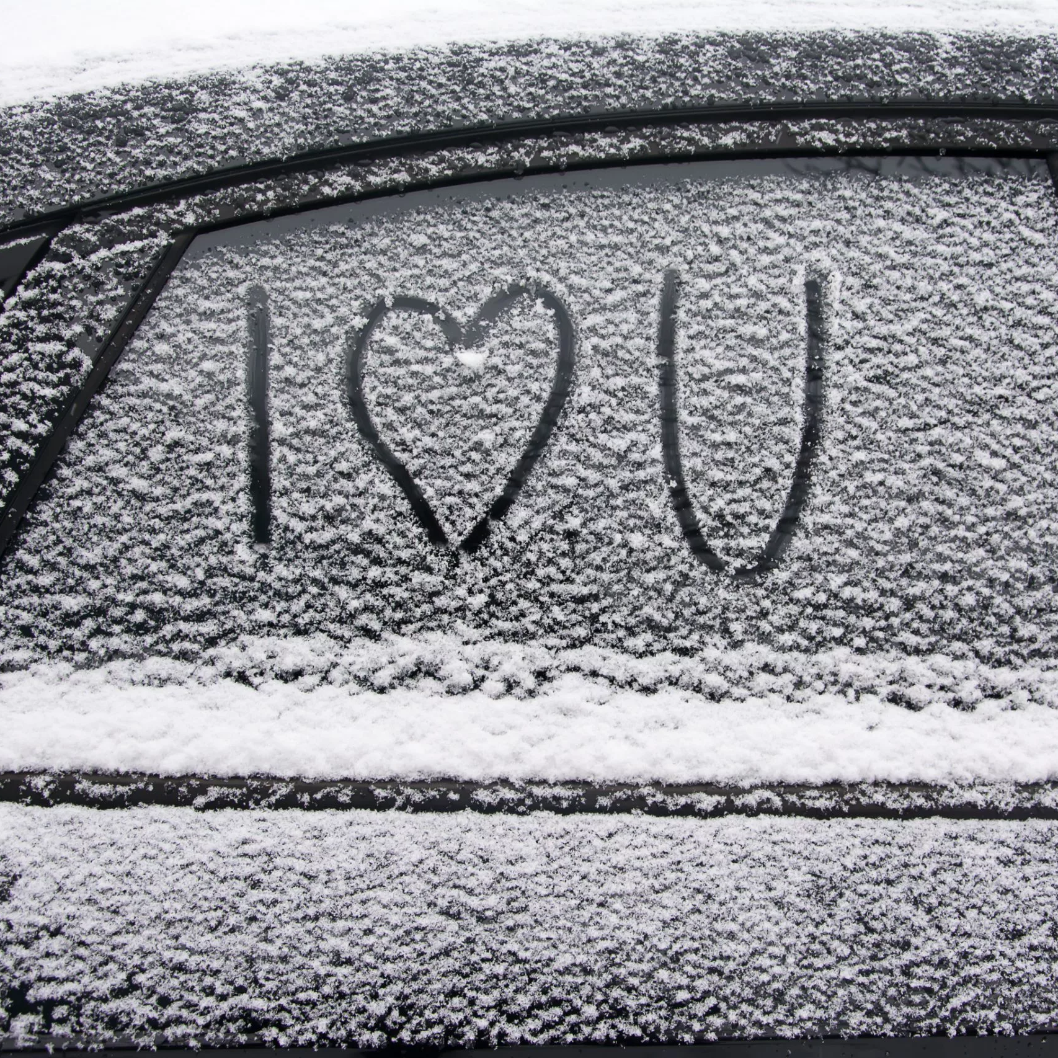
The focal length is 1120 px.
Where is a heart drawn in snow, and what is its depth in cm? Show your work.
Location: (457, 407)
Edge pixels: (431, 541), (492, 296)
Size in the image = sqrt((492 - 431)^2 + (541 - 296)^2) = 252 px
Actual size ≈ 16.0 cm
Distance from the camera = focal length * actual size / size in the image = 1120 * 16.0 / 252 = 71.1 cm
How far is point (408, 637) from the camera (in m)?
0.69
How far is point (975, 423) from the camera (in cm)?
72.0
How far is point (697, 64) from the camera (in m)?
0.81
